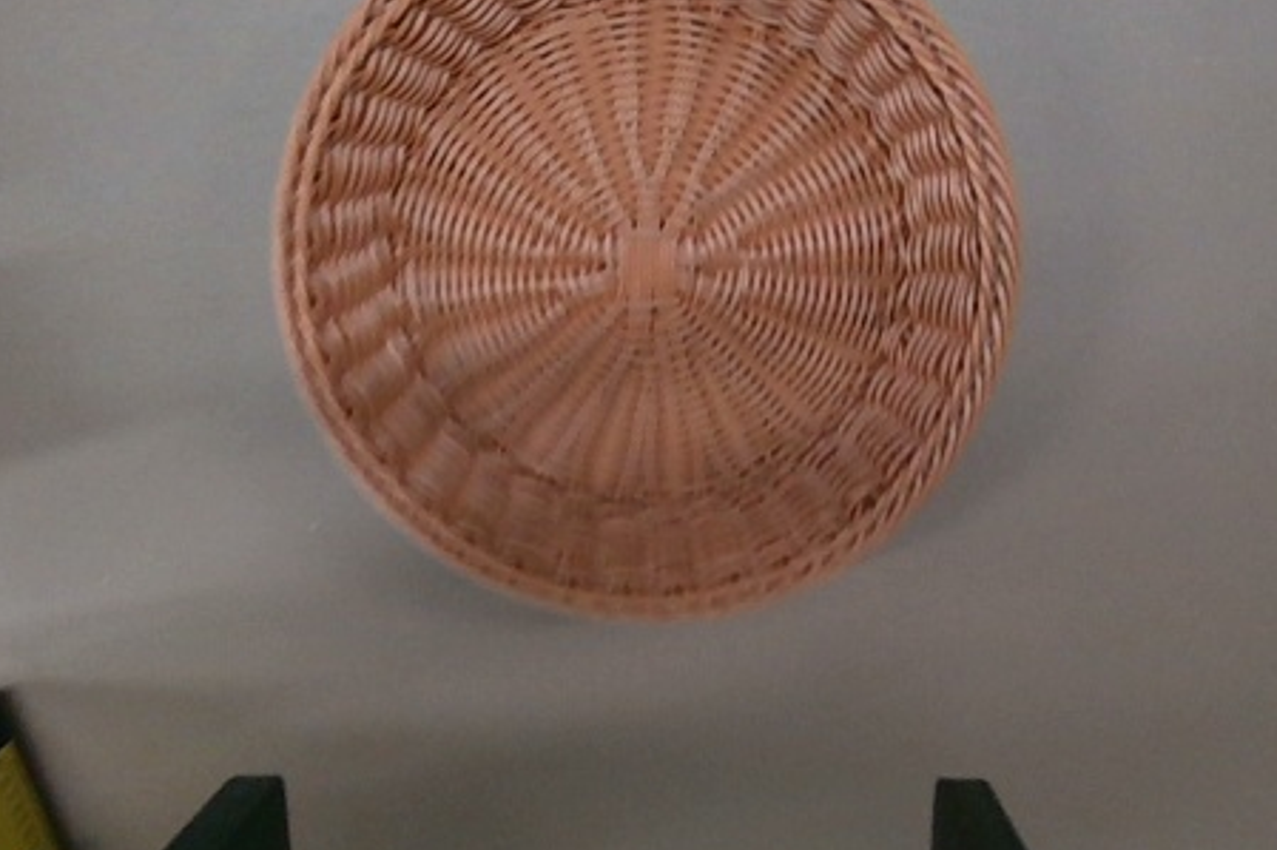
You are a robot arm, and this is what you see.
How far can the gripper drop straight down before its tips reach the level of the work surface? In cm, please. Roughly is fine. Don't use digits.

thirty-five centimetres

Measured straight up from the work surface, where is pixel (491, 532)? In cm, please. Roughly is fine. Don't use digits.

four centimetres

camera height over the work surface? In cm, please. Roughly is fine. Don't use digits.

forty-nine centimetres

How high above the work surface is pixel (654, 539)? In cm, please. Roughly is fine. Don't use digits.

three centimetres

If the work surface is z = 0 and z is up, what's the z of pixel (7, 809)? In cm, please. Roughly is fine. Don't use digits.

three centimetres

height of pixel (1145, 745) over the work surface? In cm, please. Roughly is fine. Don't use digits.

zero centimetres

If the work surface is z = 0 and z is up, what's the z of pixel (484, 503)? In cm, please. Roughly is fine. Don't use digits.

three centimetres

